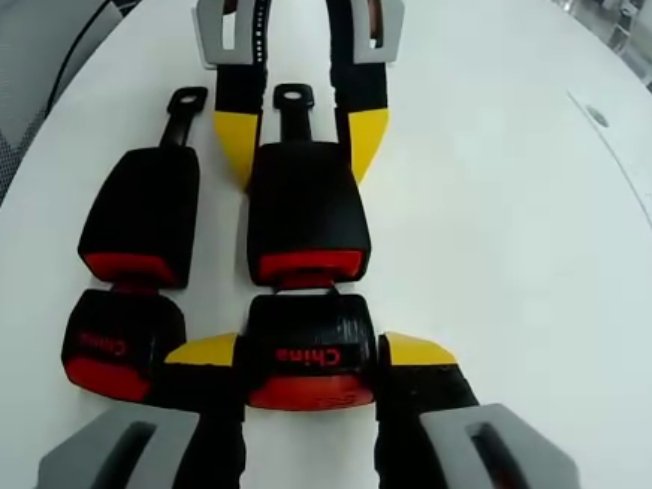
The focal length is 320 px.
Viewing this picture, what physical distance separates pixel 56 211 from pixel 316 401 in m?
0.185

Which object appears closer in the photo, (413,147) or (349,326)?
(349,326)

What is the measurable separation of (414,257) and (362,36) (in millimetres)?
111

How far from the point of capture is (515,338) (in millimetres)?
144

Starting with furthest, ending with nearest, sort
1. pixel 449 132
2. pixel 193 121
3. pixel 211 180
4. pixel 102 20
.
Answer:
1. pixel 102 20
2. pixel 449 132
3. pixel 193 121
4. pixel 211 180

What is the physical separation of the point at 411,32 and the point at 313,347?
0.355 metres

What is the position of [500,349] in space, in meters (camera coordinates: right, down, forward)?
(0.090, 0.056, 0.141)

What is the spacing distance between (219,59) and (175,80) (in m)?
0.148

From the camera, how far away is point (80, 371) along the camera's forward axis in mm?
87

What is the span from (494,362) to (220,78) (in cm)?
18.6

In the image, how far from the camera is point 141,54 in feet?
0.778

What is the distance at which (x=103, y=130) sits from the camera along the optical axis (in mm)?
181

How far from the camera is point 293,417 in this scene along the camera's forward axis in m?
0.118

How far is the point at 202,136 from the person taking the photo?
186mm

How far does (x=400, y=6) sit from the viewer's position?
0.111m

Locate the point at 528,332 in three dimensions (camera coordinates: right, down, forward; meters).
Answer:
(0.113, 0.052, 0.146)

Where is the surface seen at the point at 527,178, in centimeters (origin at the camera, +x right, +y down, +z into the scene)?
(15.5, -4.4, 20.4)

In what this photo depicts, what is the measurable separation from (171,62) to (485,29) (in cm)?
42.6

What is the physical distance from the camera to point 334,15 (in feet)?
0.379

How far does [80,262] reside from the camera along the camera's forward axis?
13.4cm

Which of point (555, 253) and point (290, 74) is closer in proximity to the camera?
point (555, 253)

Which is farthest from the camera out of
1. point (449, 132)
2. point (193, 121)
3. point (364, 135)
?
point (449, 132)

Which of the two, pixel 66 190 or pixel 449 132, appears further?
pixel 449 132
